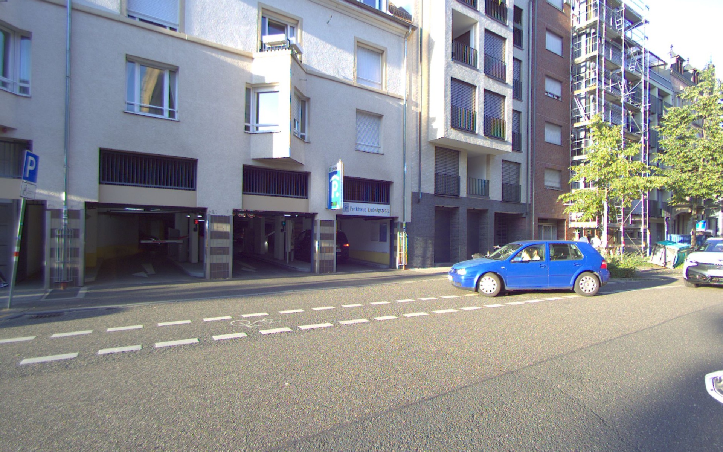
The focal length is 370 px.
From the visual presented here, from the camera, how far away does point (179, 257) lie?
1639 centimetres

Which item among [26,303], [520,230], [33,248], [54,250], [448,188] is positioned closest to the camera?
[26,303]

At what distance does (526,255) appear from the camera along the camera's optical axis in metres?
10.7

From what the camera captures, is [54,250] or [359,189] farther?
[359,189]

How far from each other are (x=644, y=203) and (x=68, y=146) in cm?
3864

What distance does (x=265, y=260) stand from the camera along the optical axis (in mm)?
17517

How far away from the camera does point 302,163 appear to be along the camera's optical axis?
45.7 ft

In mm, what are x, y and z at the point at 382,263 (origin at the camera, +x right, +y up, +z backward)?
(836, -1551, -17067)

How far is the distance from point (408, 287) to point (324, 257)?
4682mm

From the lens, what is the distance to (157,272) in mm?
12865

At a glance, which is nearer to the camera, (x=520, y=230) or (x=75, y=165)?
(x=75, y=165)

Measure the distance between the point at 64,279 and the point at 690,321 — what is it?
14145mm

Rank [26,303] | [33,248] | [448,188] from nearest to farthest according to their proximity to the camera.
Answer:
[26,303] < [33,248] < [448,188]

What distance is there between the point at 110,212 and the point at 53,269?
11.1 metres

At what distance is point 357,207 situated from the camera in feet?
51.1

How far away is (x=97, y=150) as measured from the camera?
10.7m

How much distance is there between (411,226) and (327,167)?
501cm

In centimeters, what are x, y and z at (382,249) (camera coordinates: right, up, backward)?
(87, -98, -1774)

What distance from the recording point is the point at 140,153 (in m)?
11.2

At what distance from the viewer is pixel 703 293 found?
9432 mm

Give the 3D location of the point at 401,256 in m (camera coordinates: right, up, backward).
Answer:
(1.65, -1.17, -16.48)

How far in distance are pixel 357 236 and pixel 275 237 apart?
4197 mm
